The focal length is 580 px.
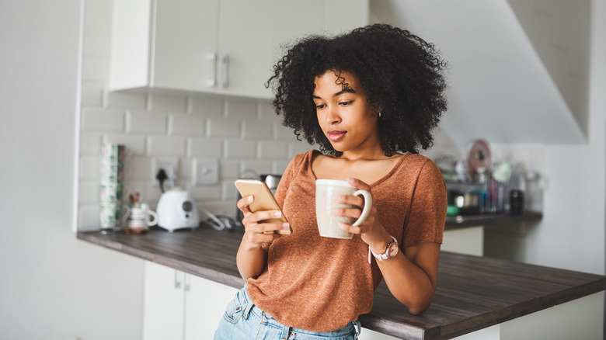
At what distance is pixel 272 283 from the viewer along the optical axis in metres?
1.22

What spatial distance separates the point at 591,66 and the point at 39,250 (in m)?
2.94

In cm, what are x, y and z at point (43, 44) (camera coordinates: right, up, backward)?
(-101, 49, -223)

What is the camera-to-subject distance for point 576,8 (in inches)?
125

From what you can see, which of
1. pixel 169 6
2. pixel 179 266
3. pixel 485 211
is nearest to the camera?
pixel 179 266

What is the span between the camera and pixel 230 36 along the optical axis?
2.39m

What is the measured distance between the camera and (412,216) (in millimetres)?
1162

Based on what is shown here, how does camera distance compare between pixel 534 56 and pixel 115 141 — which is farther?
pixel 534 56

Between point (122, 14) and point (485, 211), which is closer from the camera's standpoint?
point (122, 14)

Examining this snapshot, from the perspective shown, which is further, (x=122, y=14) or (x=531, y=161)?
(x=531, y=161)

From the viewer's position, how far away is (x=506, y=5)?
2748mm

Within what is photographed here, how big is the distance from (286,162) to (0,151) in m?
1.38

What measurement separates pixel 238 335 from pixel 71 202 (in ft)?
4.44

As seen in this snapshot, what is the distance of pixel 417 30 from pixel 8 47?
6.58 ft

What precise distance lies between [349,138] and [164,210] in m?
1.44

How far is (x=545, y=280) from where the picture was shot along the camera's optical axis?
5.31 feet

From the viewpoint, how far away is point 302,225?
1.22 m

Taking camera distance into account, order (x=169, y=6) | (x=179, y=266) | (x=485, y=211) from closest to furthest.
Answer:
(x=179, y=266) < (x=169, y=6) < (x=485, y=211)

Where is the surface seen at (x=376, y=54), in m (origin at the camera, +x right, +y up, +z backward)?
(0.15, 0.24, -1.20)

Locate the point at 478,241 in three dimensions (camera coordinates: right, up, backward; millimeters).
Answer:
(949, -385, -3121)

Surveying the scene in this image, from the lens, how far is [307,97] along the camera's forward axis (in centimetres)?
134

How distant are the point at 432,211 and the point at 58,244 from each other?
1677 millimetres

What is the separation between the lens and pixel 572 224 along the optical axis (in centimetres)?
331
